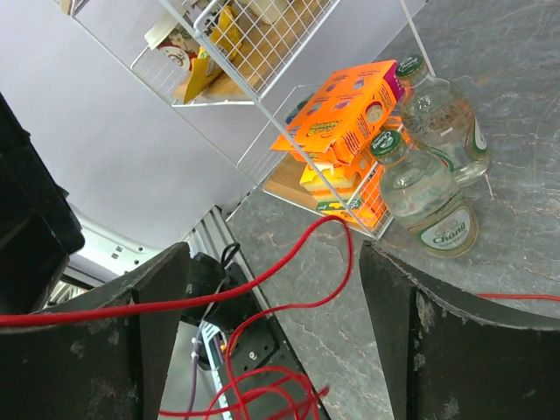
**Question:** State the position of the bottle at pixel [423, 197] relative to the fingertips of the gripper as x, y, z values in cm, with the camera axes being x right, y down, z forward.
**Answer:** [12.8, -3.0, 14.8]

